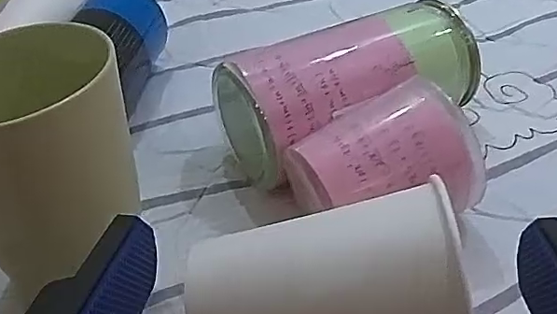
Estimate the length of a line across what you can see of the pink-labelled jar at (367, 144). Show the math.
Real size ≈ 7.5 cm
Opposite edges: (295, 144), (479, 144)
Apparent size = 479 - 295 = 184 px
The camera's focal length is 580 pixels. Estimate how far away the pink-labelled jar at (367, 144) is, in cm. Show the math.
Depth = focal length * real size / apparent size = 580 * 7.5 / 184 = 23.6 cm
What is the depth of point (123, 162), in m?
0.198
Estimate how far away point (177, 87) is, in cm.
36.4
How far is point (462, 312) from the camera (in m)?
0.150
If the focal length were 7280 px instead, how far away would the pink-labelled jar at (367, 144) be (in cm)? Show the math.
Depth = focal length * real size / apparent size = 7280 * 7.5 / 184 = 296.7 cm
